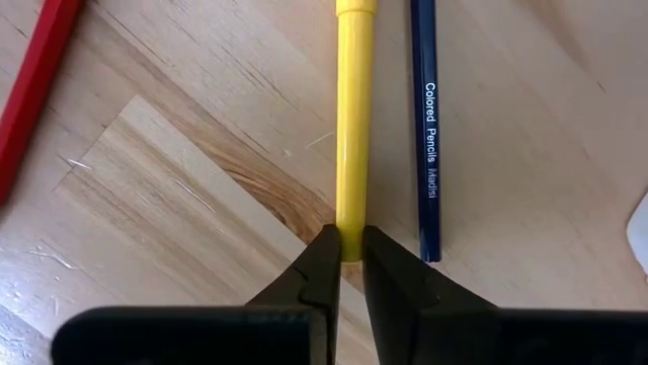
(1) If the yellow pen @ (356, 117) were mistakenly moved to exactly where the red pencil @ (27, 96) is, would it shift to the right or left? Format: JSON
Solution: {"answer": "left"}
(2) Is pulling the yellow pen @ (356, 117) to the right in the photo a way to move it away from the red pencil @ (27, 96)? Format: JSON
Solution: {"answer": "yes"}
